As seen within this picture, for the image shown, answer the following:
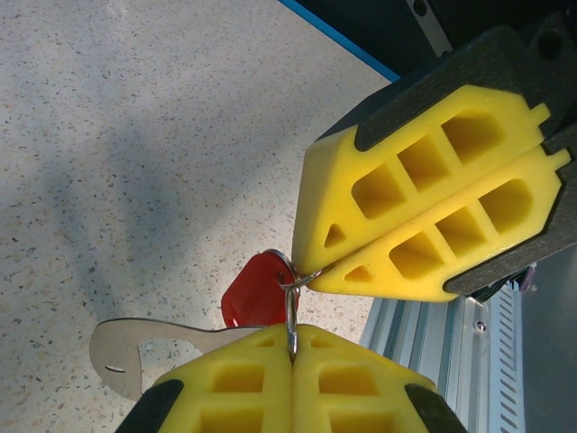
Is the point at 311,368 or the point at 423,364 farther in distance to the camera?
the point at 423,364

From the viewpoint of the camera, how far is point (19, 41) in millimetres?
307

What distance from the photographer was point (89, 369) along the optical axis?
0.194 meters

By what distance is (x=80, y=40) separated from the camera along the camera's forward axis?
34.1 centimetres

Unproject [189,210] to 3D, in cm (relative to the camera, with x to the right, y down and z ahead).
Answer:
(-7.9, -0.4, 28.2)

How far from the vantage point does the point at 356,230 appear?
0.274ft

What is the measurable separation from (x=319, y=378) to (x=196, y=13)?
510 millimetres

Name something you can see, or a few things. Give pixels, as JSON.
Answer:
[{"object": "flat grey keyring", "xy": [134, 350]}, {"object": "red key", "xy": [255, 293]}]

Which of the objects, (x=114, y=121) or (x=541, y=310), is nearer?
(x=114, y=121)

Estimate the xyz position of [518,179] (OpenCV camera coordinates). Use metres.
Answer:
(0.052, -0.008, 0.078)

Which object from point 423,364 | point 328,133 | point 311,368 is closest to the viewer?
point 311,368

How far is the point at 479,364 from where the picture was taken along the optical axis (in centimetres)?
31.5

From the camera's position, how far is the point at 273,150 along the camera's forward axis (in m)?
0.368

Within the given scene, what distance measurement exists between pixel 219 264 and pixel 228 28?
0.358 meters

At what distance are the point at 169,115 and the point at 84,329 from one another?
8.18 inches

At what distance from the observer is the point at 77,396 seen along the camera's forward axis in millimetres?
186

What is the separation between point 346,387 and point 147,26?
0.448m

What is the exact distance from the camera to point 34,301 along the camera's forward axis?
0.662 feet
